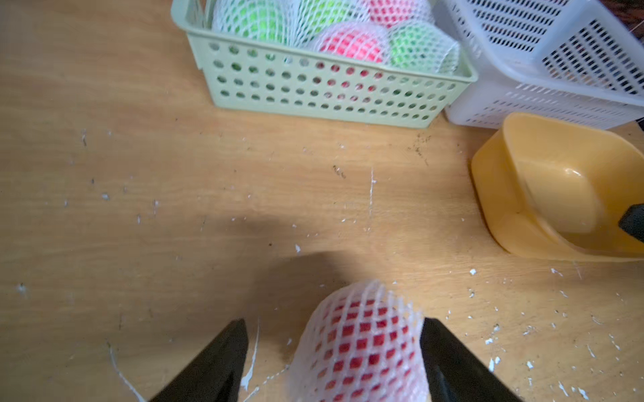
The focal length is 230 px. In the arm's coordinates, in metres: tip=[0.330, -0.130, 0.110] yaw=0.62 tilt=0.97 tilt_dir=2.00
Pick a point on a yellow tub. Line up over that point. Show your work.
Yellow tub: at (557, 173)
Spot straight below the gripper: (296, 328)
Error right in the picture ~ 0.377 m
Error up in the picture ~ 0.194 m
Picture right, in the arm's axes = (cos(yaw), sin(yaw)) = (cos(0.62), sin(0.62)) = (0.814, 0.581)
Picture up, in the arm's axes = (-sin(yaw), cos(yaw)) = (-0.581, 0.814)
Move = error right * picture right + error up * picture up = 0.377 * (0.814, 0.581) + 0.194 * (-0.581, 0.814) = (0.194, 0.377) m
New position = tip + move = (0.330, -0.130) + (0.194, 0.377) = (0.524, 0.247) m
Distance to move = sqrt(0.194**2 + 0.377**2) = 0.424 m
Lined up to begin with (within 0.02 m)? 0.424 >= 0.02, so no
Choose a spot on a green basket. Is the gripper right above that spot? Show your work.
Green basket: at (260, 77)
Spot straight below the gripper: (296, 328)
Error right in the picture ~ -0.055 m
Error up in the picture ~ 0.194 m
Picture right, in the arm's axes = (cos(yaw), sin(yaw)) = (cos(0.62), sin(0.62)) = (0.814, 0.581)
Picture up, in the arm's axes = (-sin(yaw), cos(yaw)) = (-0.581, 0.814)
Move = error right * picture right + error up * picture up = -0.055 * (0.814, 0.581) + 0.194 * (-0.581, 0.814) = (-0.157, 0.126) m
New position = tip + move = (0.330, -0.130) + (-0.157, 0.126) = (0.173, -0.004) m
Distance to move = sqrt((-0.157)**2 + 0.126**2) = 0.201 m
Lined up (within 0.02 m)? 0.201 >= 0.02, so no
